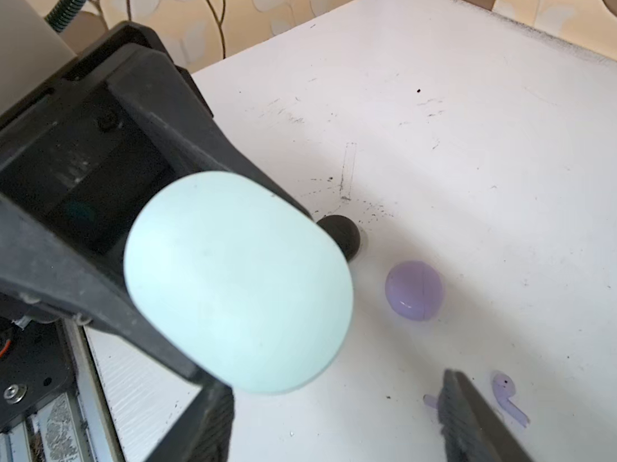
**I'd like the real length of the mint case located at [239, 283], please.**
approx. 6.3 cm

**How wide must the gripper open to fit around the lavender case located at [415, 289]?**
approx. 4.9 cm

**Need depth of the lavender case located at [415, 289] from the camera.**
approx. 31.6 cm

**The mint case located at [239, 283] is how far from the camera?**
approx. 9.4 cm

